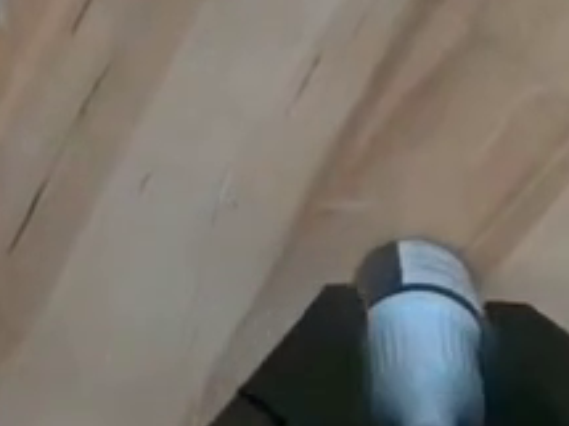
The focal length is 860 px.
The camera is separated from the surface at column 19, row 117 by 151 mm.
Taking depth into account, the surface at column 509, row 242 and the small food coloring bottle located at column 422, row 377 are 57 mm apart.
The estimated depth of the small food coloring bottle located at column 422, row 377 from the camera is 93 mm.
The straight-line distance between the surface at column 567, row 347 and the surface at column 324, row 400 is 28 mm.
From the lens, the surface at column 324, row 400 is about 74 mm away.
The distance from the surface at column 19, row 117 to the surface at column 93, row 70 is 16 mm.
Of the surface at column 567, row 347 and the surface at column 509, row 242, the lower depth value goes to the surface at column 567, row 347.
